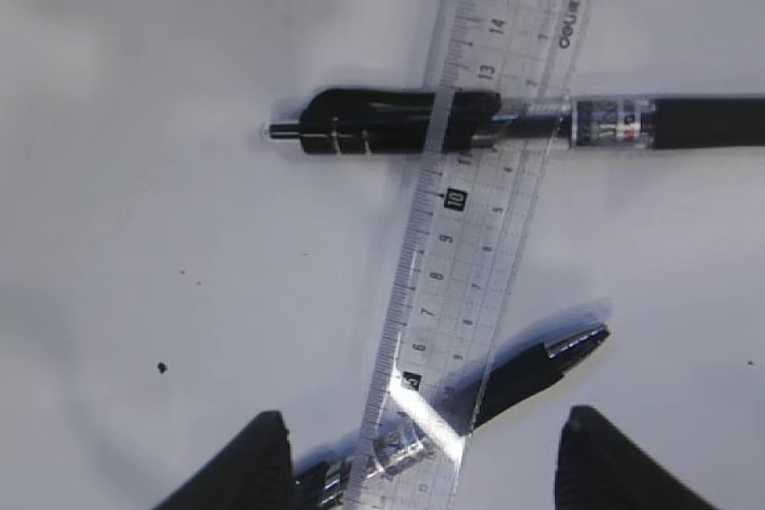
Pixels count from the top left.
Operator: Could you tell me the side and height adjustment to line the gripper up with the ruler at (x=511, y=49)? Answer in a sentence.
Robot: Shift it 2.3 centimeters right and 6.2 centimeters up.
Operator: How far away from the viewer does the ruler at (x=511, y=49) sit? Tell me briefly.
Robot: Roughly 15.1 centimeters from the viewpoint.
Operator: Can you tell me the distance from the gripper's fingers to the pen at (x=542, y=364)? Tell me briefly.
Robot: Something like 5.8 centimeters.
